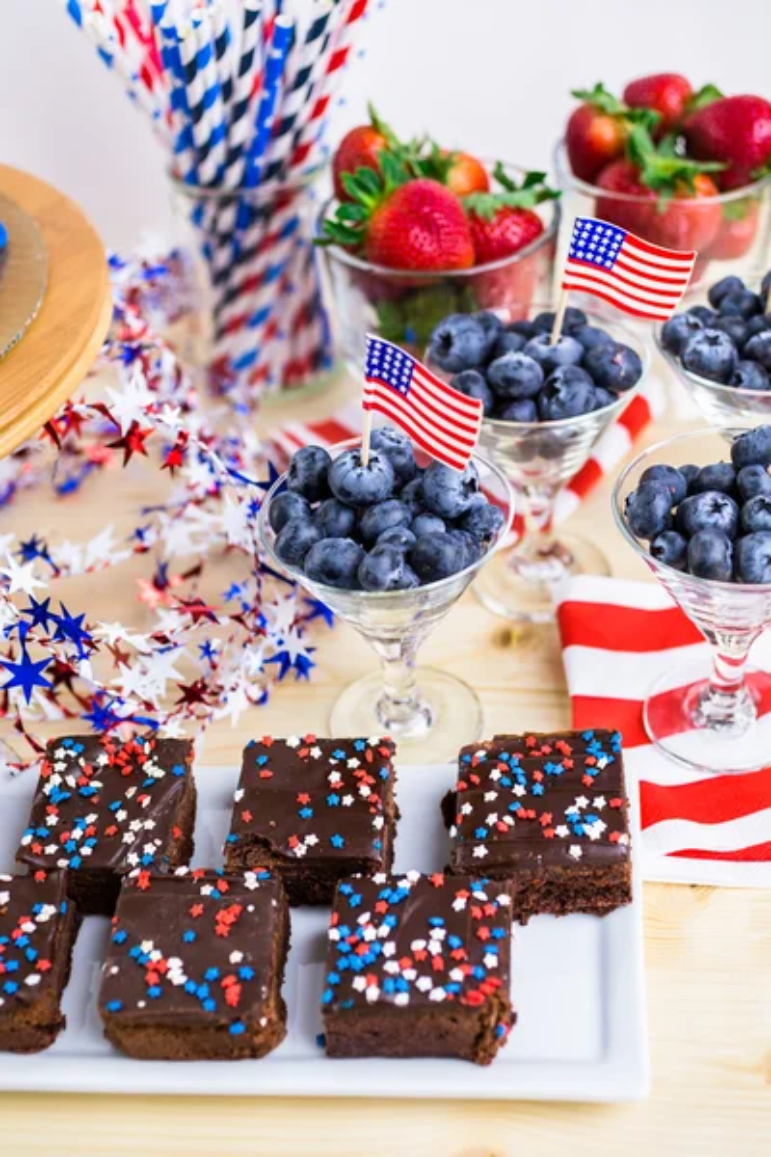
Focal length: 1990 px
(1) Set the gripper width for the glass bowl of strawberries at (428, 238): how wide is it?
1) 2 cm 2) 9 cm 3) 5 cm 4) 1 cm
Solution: 2
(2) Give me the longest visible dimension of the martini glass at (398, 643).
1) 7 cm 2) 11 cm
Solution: 2
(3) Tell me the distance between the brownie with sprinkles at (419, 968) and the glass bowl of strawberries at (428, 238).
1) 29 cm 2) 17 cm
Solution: 1
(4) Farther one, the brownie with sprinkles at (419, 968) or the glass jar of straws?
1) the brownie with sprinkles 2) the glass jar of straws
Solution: 2
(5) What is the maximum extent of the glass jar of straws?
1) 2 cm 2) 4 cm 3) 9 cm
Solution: 3
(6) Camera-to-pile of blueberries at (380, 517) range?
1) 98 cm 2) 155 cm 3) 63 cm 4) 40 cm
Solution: 3
